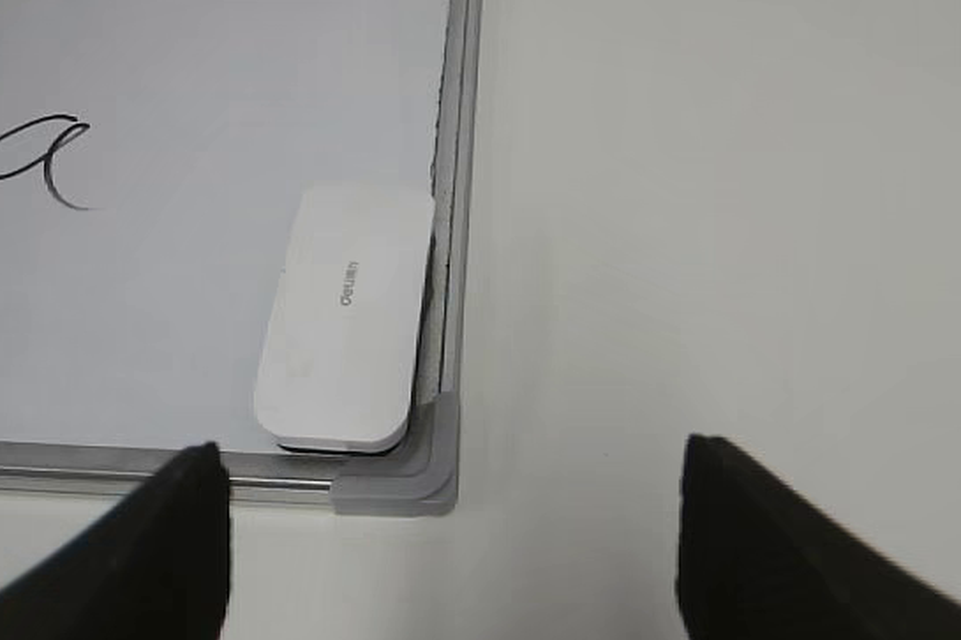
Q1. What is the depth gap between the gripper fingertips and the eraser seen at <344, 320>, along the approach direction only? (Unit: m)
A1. 0.220 meters.

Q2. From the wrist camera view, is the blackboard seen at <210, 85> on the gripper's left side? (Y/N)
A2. Y.

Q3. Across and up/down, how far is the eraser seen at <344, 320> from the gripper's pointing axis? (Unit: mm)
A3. Left by 39 millimeters, down by 73 millimeters.

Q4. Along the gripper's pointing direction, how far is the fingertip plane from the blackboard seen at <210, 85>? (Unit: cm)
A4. 39.7 centimeters.

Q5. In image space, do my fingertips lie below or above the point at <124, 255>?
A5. Below.

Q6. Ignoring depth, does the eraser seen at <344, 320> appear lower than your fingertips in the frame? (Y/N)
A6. N.

